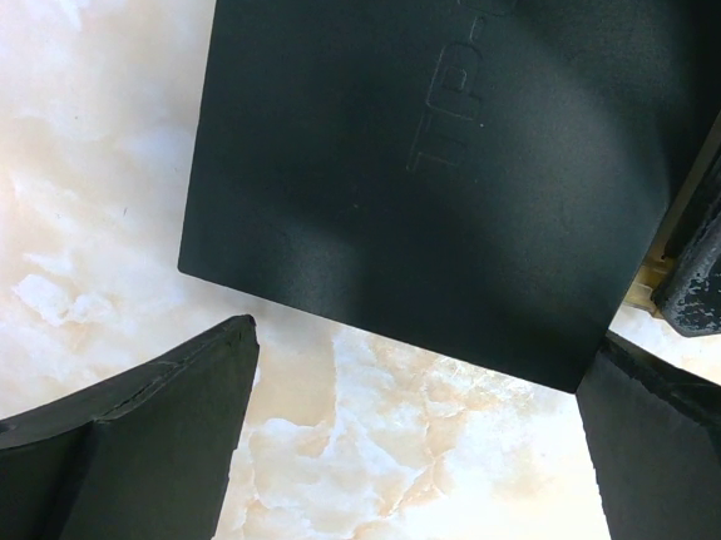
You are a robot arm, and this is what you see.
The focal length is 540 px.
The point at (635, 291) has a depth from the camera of thirteen centimetres.
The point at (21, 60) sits fourteen centimetres from the camera.
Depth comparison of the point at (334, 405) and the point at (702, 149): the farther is the point at (334, 405).
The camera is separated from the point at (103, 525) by eight centimetres.
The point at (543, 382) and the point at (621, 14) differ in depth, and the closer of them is the point at (621, 14).
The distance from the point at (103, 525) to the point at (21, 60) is twelve centimetres.
